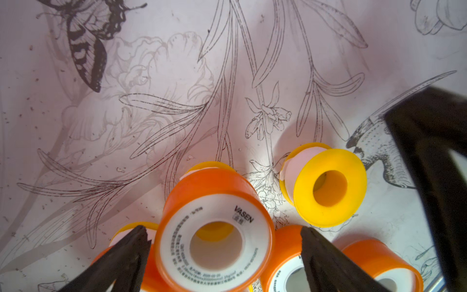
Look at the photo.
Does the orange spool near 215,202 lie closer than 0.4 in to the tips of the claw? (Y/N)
N
